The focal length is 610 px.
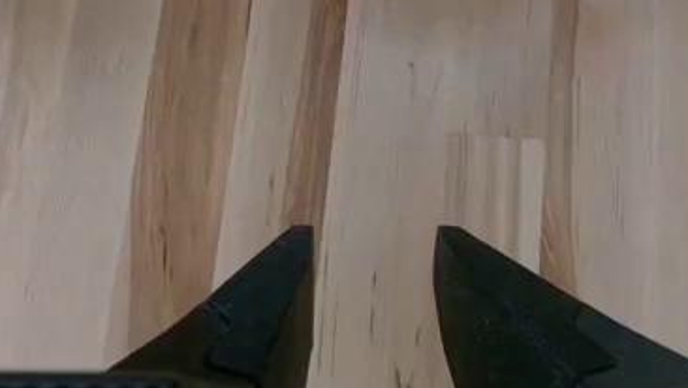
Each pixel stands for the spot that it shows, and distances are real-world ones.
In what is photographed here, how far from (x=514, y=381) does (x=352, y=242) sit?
7.12 inches

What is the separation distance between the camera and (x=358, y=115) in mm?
262

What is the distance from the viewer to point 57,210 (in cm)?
27.2

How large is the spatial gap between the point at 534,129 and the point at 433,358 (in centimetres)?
10.2

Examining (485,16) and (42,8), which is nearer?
(485,16)

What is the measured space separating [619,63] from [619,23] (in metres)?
0.017

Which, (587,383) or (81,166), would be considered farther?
(81,166)

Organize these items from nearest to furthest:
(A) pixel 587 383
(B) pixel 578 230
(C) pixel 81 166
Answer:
(A) pixel 587 383
(B) pixel 578 230
(C) pixel 81 166

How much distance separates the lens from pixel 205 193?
0.870 feet

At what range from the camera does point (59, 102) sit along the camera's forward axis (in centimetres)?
27.9

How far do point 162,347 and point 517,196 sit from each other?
0.206 metres

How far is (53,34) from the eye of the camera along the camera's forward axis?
11.16 inches

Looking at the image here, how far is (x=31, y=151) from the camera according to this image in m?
0.277

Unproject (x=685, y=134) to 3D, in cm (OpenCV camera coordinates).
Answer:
(13.7, -2.4, 24.5)

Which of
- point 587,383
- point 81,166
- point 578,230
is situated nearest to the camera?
point 587,383

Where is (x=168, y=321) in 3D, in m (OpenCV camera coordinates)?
(-0.075, 0.053, 0.260)

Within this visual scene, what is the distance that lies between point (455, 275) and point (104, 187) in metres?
0.217

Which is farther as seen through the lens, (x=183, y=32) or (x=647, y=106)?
(x=183, y=32)

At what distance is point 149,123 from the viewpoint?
272mm

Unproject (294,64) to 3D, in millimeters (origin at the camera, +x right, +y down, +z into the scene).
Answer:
(-22, -57, 268)

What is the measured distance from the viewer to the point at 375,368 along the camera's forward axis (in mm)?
248

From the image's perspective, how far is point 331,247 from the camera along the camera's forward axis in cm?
25.6

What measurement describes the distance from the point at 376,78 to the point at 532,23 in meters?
0.070
